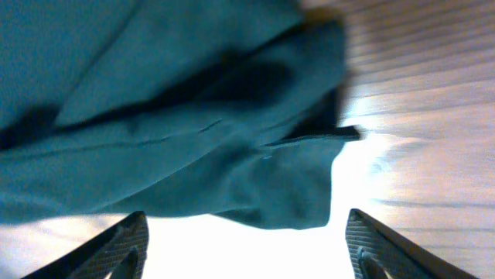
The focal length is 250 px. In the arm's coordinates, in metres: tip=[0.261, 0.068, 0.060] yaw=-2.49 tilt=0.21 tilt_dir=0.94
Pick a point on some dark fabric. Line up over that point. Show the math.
Dark fabric: pixel (168, 116)
Going straight down, the gripper lands at: (266, 147)
Gap right in the image ≈ -0.060 m
Gap up in the image ≈ 0.015 m
Image right, in the arm's axes = (cos(yaw), sin(yaw)) = (cos(-2.49), sin(-2.49)) = (-0.795, -0.606)
Image up, in the arm's axes = (-sin(yaw), cos(yaw)) = (0.606, -0.795)
Move = gap right × image right + gap up × image up = -0.060 × (-0.795, -0.606) + 0.015 × (0.606, -0.795) = (0.057, 0.024) m
New position = tip + move = (0.261, 0.068) + (0.057, 0.024) = (0.318, 0.092) m
Length of the move = √(0.057² + 0.024²) = 0.062 m
Lined up before moving (within 0.02 m)? 0.062 ≥ 0.02, so no
